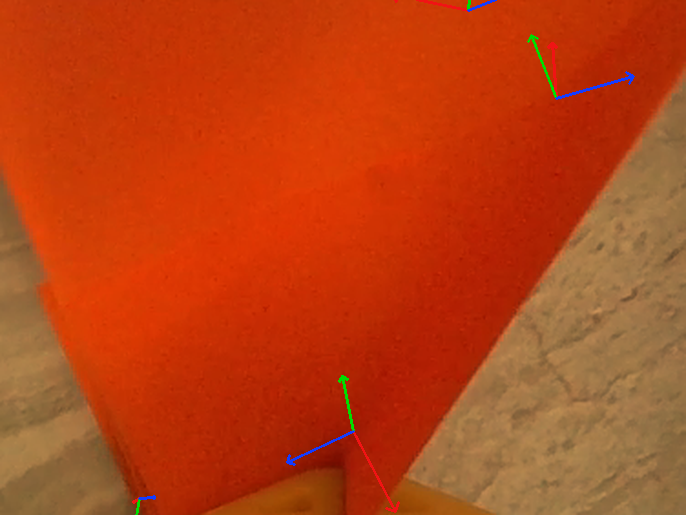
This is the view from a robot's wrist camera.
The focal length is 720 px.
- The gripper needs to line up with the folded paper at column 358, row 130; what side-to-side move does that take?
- Seen from the wrist camera, the folded paper at column 358, row 130 is offset from the fingertips by 2mm to the right.
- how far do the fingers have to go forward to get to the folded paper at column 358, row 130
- The gripper's remaining advance to be level with the folded paper at column 358, row 130 is 19mm.
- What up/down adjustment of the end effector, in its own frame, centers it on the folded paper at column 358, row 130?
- From the hand camera's perspective, the folded paper at column 358, row 130 is offset from the gripper centerline by 45mm up.
